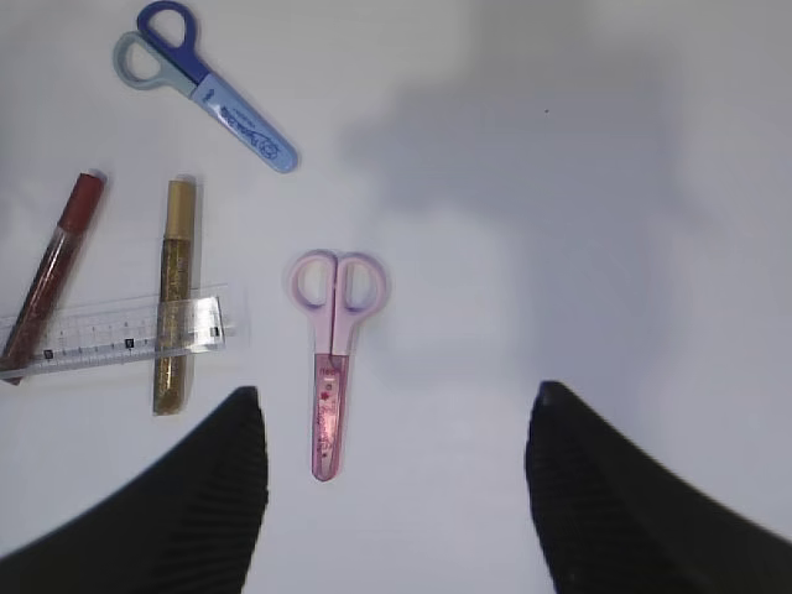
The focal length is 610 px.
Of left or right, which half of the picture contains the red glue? Left
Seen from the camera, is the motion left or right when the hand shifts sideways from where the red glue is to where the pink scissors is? Right
